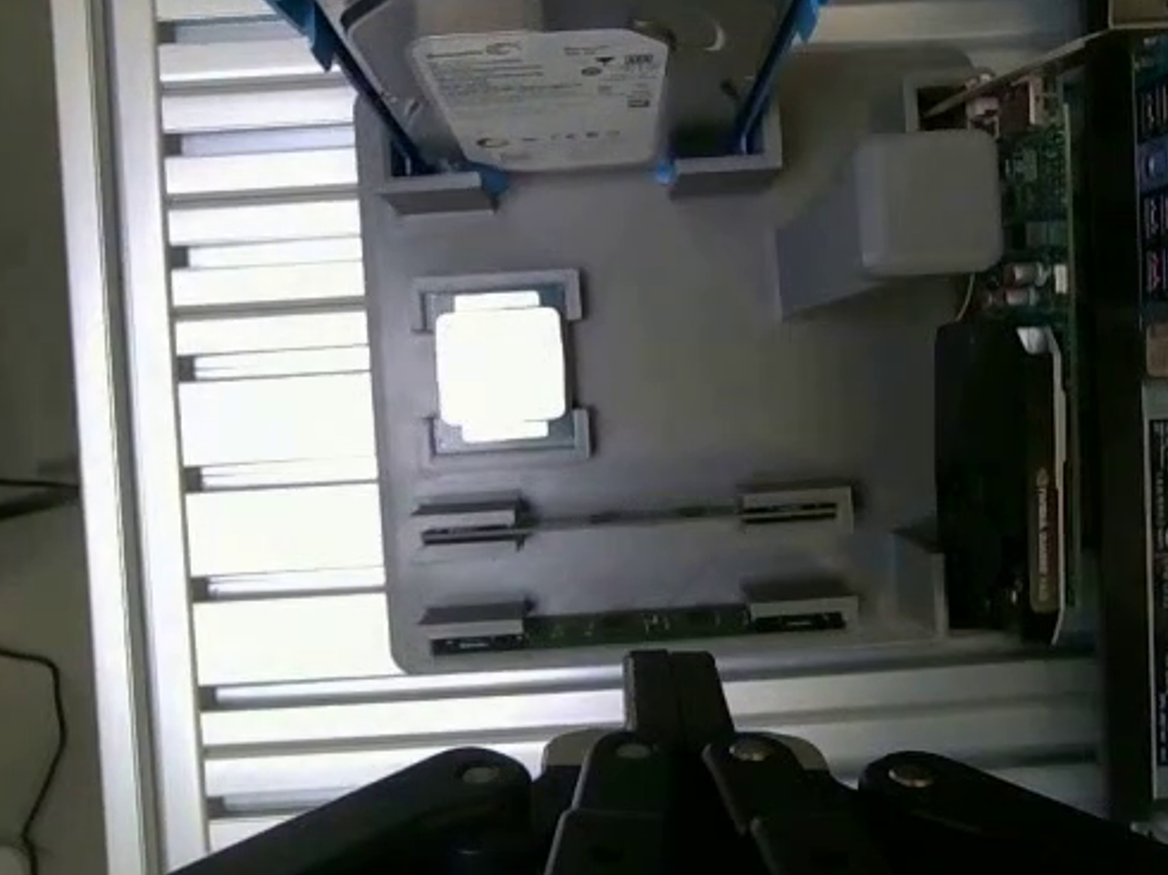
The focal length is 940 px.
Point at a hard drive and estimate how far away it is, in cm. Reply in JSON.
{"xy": [568, 60], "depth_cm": 22.2}
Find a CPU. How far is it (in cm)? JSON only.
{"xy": [506, 365], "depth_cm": 31.3}
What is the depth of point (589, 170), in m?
0.33
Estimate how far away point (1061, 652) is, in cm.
33.4
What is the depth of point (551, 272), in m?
0.32
